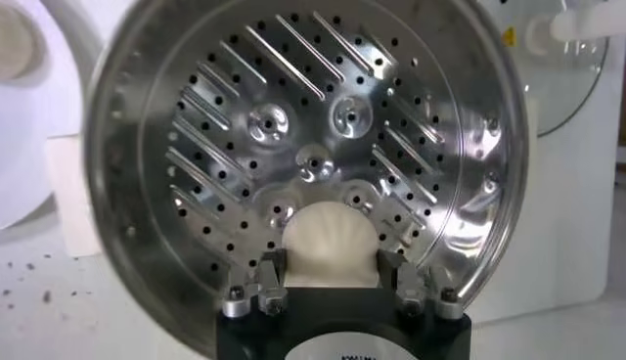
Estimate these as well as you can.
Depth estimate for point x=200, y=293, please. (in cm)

around 26.9 cm

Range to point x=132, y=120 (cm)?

around 23.2 cm

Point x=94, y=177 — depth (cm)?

around 19.2 cm

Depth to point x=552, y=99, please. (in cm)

around 49.5 cm

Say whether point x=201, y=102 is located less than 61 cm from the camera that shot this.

yes

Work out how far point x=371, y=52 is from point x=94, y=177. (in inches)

around 9.0 in

